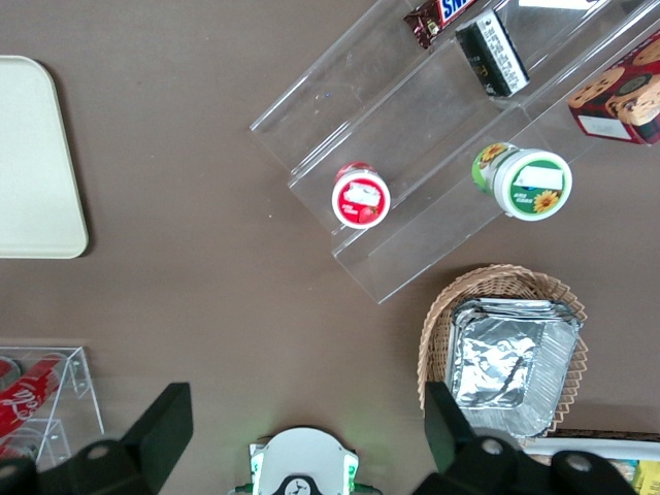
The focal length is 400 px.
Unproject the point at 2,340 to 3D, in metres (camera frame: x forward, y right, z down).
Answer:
(0.636, -0.536, 0.150)

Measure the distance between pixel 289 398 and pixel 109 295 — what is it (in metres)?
0.330

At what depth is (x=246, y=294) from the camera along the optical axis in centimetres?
60.2

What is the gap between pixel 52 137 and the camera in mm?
522

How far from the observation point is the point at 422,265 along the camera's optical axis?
0.420 metres

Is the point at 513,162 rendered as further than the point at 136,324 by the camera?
No

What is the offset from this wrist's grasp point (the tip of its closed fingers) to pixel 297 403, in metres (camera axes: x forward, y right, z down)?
(0.517, -0.053, 0.211)

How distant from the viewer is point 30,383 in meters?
0.568

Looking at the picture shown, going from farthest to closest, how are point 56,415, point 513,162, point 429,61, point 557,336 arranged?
point 56,415 → point 557,336 → point 429,61 → point 513,162

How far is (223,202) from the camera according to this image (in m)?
0.553

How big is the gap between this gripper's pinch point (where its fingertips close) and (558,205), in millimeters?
257

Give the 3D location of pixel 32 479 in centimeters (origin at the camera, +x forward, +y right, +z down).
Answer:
(9.2, -7.0, 5.4)

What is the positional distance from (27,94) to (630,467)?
1060mm

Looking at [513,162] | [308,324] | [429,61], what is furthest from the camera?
[308,324]

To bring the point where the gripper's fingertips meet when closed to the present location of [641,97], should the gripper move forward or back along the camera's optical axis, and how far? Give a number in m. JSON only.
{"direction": "forward", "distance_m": 0.127}

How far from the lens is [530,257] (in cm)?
57.5

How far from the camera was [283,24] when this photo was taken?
1.558 feet

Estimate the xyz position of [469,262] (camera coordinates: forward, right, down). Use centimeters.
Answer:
(57.9, 19.7, 2.1)

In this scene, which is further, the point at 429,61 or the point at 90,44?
the point at 90,44

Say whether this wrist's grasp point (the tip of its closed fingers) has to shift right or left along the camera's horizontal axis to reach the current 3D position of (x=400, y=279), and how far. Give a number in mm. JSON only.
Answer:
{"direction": "right", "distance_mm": 80}

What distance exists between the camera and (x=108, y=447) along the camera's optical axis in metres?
0.098

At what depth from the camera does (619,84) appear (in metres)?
0.312

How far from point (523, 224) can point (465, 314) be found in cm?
15.7

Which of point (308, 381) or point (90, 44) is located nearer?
point (90, 44)

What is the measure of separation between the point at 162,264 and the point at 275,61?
0.328m

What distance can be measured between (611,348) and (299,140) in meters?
0.580

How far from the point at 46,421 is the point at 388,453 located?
590 mm
